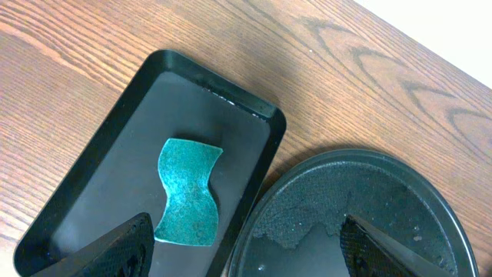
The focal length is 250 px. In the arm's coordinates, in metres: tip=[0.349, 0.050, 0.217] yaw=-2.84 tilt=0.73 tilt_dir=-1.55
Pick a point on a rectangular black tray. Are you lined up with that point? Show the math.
Rectangular black tray: at (116, 155)
Where the gripper would land if lowered vertically: (203, 209)
Error right in the image ≈ -0.105 m
Error up in the image ≈ 0.061 m
Image right, in the arm's axes = (cos(yaw), sin(yaw)) = (cos(-2.84), sin(-2.84)) = (-0.955, -0.297)
Image up, in the arm's axes = (-sin(yaw), cos(yaw)) = (0.297, -0.955)
Move = error right * image right + error up * image up = -0.105 * (-0.955, -0.297) + 0.061 * (0.297, -0.955) = (0.118, -0.027) m
Target = tip + move = (0.349, 0.050) + (0.118, -0.027) = (0.467, 0.023) m
Length of the move = sqrt(0.118^2 + (-0.027)^2) = 0.121 m
Lined up (within 0.02 m)? 0.121 >= 0.02, so no
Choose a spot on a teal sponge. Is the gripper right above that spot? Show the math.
Teal sponge: at (188, 193)
Where the gripper would land if lowered vertically: (203, 209)
Error right in the image ≈ -0.018 m
Error up in the image ≈ 0.017 m
Image right, in the arm's axes = (cos(yaw), sin(yaw)) = (cos(-2.84), sin(-2.84)) = (-0.955, -0.297)
Image up, in the arm's axes = (-sin(yaw), cos(yaw)) = (0.297, -0.955)
Move = error right * image right + error up * image up = -0.018 * (-0.955, -0.297) + 0.017 * (0.297, -0.955) = (0.022, -0.011) m
Target = tip + move = (0.349, 0.050) + (0.022, -0.011) = (0.371, 0.039) m
Length of the move = sqrt(0.022^2 + (-0.011)^2) = 0.025 m
Lined up (within 0.02 m)? 0.025 >= 0.02, so no
